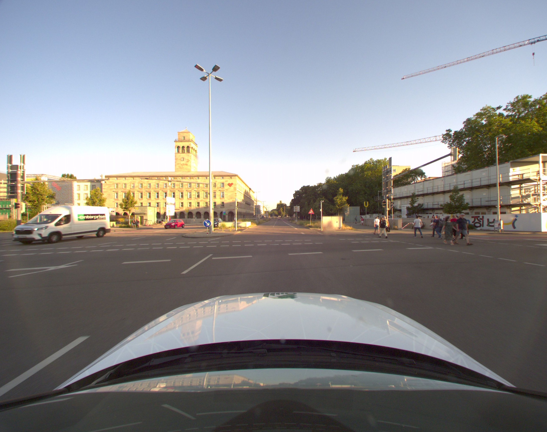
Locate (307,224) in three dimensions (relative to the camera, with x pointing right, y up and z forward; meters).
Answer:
(5.25, -1.76, 35.92)

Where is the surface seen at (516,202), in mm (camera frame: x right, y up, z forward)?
(30563, 1524, 26119)

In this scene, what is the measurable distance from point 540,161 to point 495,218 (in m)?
9.11

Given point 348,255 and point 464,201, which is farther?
point 464,201

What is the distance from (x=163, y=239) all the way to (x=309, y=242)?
37.1ft

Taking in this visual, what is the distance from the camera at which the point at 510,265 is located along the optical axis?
6.25 m

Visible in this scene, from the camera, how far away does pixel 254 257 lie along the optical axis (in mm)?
8211

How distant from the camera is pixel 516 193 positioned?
85.9 feet

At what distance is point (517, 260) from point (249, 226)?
81.2ft

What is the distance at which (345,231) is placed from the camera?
2520 centimetres

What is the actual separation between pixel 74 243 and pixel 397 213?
56.3 m

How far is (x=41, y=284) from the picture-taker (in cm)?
502

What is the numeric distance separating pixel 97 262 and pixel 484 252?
15884 millimetres

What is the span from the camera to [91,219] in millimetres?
17110

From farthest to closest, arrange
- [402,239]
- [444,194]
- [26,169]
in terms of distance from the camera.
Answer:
[444,194] → [26,169] → [402,239]

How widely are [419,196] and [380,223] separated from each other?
33.7m

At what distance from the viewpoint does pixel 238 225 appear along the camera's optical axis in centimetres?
2682

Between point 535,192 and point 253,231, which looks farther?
point 535,192

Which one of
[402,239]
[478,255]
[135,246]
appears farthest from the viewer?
[402,239]

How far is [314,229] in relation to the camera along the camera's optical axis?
2783cm

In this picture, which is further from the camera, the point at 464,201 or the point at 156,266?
the point at 464,201

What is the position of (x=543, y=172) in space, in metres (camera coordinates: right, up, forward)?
(34.17, 5.39, 26.25)

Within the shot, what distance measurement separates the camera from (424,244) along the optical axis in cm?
1197
